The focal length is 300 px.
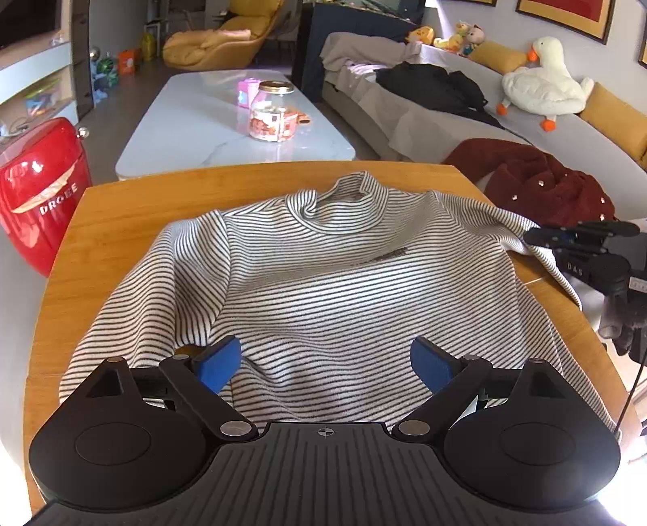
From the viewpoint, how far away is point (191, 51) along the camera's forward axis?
1.60 m

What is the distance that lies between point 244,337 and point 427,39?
2.69 metres

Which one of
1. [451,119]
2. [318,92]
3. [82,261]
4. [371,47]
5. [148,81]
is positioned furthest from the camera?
[148,81]

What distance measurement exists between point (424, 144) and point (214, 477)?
4.274 ft

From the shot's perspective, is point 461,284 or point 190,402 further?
point 461,284

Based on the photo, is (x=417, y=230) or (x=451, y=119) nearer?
(x=417, y=230)

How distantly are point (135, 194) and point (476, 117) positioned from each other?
144.2 centimetres

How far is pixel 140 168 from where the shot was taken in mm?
564

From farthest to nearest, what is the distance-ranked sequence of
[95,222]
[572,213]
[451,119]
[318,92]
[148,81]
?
[148,81], [318,92], [451,119], [572,213], [95,222]

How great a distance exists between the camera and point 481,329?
24.1 centimetres

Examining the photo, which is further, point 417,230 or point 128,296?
point 417,230

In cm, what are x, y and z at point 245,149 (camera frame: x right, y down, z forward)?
(-18.9, -27.9, 66.7)

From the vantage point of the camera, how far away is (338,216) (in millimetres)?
287

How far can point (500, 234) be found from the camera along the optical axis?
311mm

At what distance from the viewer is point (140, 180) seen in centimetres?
33.3

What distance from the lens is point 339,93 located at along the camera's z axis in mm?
1863

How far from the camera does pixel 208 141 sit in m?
0.68

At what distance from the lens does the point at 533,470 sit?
40 millimetres

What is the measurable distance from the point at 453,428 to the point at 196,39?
2597mm

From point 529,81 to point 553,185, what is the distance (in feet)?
3.02

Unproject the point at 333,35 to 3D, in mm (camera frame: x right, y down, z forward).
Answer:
(64, -1781, 1826)

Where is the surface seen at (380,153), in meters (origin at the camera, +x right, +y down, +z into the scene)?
(0.300, -0.620, 1.548)

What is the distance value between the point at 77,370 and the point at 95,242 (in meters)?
0.17
